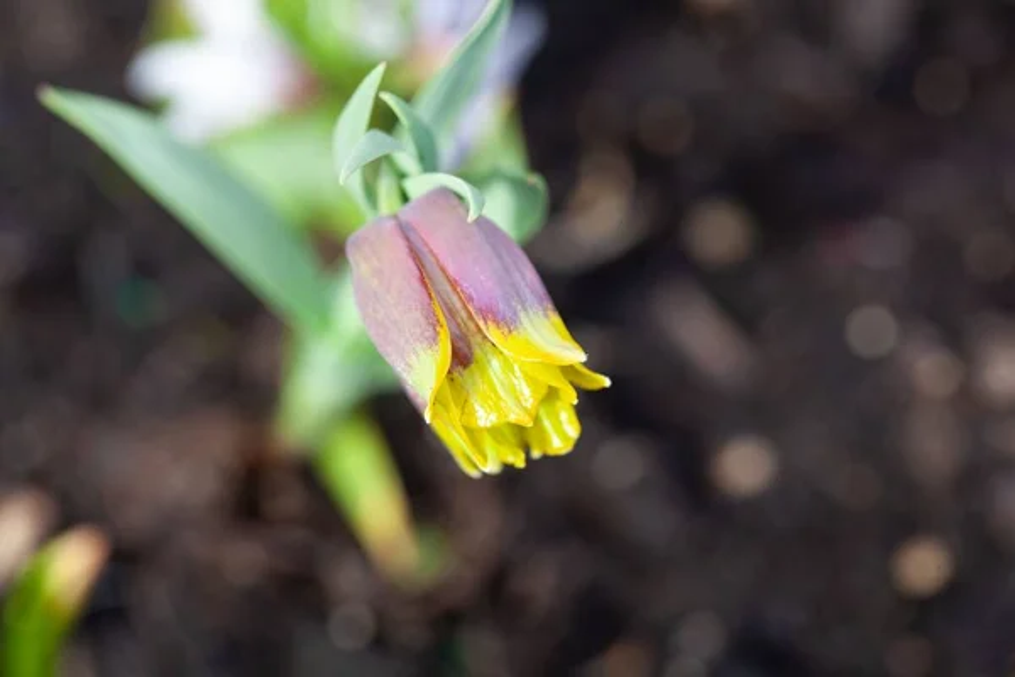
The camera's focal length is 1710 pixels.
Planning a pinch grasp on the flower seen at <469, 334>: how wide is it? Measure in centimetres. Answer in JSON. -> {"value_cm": 1.7}
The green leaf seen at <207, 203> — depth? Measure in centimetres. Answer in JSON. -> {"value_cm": 19.4}
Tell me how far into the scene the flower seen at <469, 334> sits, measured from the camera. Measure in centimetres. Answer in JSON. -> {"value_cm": 16.8}
